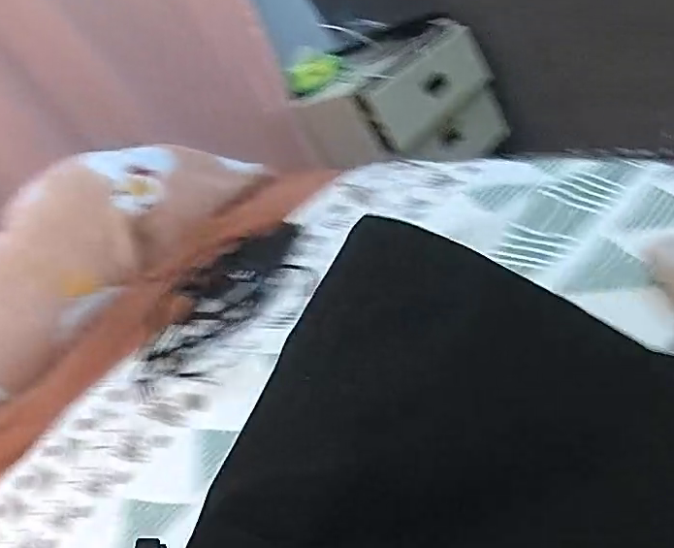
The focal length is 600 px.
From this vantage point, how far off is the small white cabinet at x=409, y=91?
136.4cm.
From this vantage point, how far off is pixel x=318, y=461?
12.1cm.
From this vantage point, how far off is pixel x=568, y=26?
131.0cm.
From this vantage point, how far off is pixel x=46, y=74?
127.0cm.
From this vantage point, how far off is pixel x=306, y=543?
10.8cm.
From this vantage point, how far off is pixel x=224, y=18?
145.7cm.
